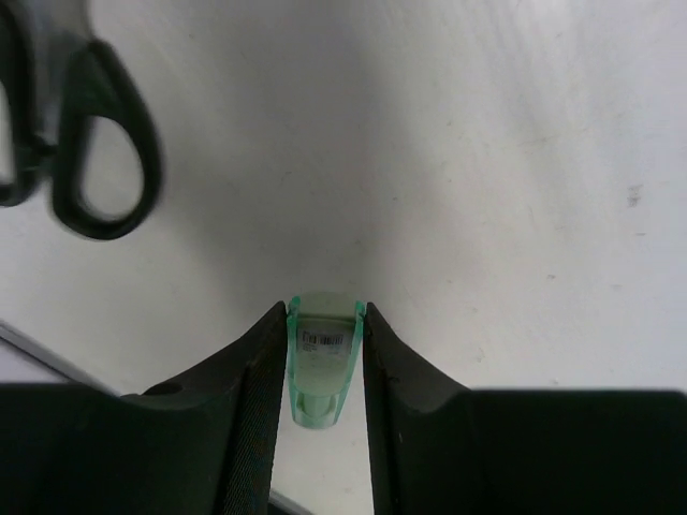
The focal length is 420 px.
1. Quick one: pixel (161, 189) or pixel (195, 92), which is farther out from the camera?
a) pixel (195, 92) b) pixel (161, 189)
b
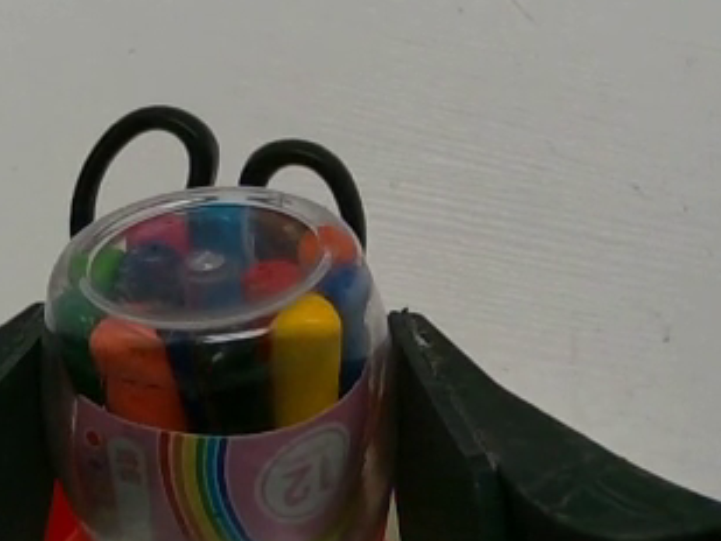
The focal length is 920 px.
2. Quick one: pixel (432, 357) or pixel (344, 54), which is farther out from the camera?
a) pixel (432, 357) b) pixel (344, 54)
b
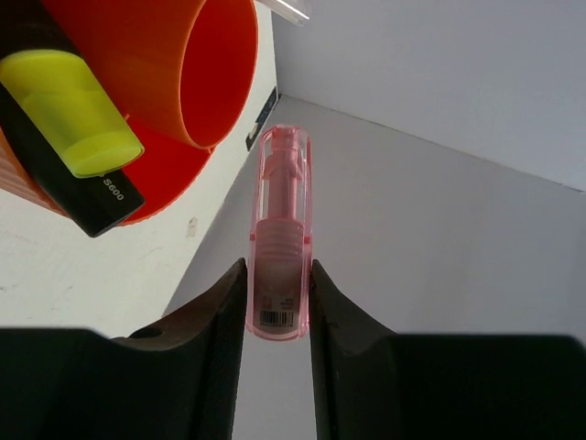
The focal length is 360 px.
3. Quick one: pixel (300, 398) or pixel (30, 247), which is farther out from the camera?
a) pixel (30, 247) b) pixel (300, 398)
b
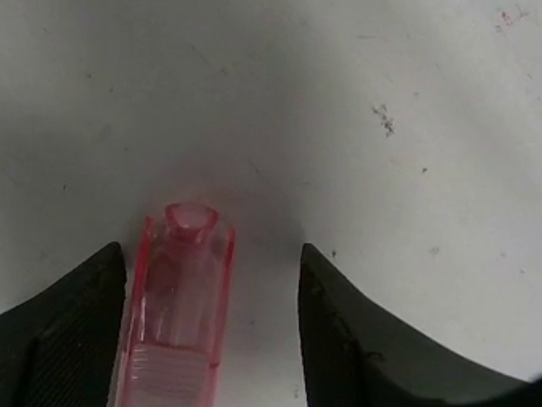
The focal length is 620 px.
4. Quick one: pixel (56, 11) or pixel (347, 204), which is farther out from the camera?
a) pixel (56, 11) b) pixel (347, 204)
b
